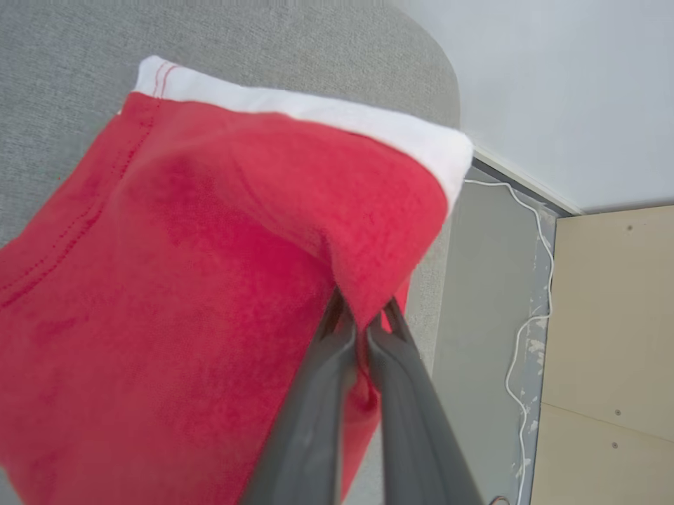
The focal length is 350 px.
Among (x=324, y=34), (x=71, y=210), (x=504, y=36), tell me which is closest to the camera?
(x=71, y=210)

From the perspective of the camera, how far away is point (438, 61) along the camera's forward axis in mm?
378

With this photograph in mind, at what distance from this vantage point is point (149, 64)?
220 millimetres

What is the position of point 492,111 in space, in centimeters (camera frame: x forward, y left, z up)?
(64.2, -30.3, 27.5)

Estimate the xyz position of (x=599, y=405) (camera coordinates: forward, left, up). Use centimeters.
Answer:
(78.2, -64.8, -38.2)

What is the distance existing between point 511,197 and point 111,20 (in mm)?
910

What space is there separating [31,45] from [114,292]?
5.82 inches

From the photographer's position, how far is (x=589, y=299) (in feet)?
2.85

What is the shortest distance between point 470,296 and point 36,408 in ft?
2.61

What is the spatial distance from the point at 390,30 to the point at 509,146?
532 millimetres

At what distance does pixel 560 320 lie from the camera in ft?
3.08

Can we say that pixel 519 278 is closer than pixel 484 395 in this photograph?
No

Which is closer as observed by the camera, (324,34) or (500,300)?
(324,34)

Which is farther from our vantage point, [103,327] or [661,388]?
[661,388]

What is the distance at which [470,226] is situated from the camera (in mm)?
822

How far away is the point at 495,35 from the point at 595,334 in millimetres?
771

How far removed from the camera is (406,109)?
1.120 ft

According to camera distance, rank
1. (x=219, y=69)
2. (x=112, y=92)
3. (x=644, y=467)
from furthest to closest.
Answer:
1. (x=644, y=467)
2. (x=219, y=69)
3. (x=112, y=92)

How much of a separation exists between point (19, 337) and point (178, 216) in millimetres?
95

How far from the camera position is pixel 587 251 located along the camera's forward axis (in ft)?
3.01

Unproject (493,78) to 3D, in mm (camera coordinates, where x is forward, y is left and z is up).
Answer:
(561, -267, 297)

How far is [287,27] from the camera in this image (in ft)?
0.91

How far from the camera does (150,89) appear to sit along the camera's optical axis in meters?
0.21
